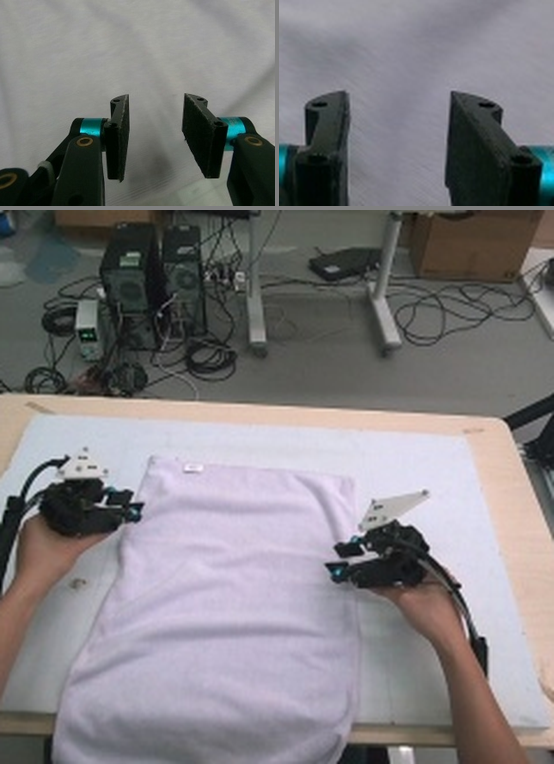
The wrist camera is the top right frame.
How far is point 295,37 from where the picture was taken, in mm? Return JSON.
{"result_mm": 187}

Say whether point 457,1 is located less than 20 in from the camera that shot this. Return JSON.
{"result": true}

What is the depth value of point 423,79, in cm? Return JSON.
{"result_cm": 18.1}

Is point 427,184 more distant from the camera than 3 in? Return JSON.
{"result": true}

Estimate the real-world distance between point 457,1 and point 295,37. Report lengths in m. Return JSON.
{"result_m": 0.076}

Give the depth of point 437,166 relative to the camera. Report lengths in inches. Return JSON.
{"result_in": 6.3}

